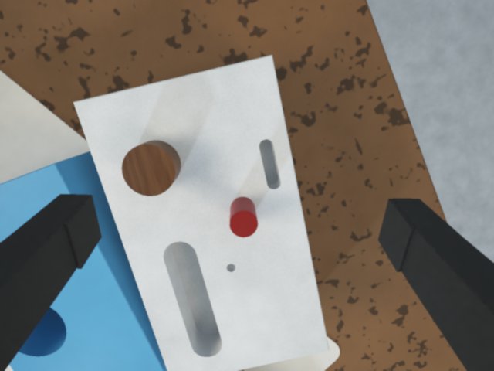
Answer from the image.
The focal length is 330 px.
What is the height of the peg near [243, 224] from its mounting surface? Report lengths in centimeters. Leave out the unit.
2.2
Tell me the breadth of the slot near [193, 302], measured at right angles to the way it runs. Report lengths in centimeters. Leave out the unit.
1.8
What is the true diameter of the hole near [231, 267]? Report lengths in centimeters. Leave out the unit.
0.5
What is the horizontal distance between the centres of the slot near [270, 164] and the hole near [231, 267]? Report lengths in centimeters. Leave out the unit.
6.0
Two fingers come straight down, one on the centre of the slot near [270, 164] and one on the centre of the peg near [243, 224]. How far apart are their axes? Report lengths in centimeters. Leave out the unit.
2.7
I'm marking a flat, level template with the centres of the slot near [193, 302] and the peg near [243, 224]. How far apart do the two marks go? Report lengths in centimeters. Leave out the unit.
6.1
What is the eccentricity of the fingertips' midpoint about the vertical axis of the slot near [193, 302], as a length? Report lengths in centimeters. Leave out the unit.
7.8
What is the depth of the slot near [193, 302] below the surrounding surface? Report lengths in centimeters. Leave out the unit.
1.9
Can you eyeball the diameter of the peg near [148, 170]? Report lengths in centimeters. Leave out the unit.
2.4
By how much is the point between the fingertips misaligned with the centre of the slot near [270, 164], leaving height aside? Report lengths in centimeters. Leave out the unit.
1.6
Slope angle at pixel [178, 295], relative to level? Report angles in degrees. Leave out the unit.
88
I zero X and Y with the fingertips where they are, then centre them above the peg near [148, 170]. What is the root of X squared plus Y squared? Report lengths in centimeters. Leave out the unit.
4.1
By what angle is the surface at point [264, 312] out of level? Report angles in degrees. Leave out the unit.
0
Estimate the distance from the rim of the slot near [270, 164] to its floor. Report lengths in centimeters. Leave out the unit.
1.1
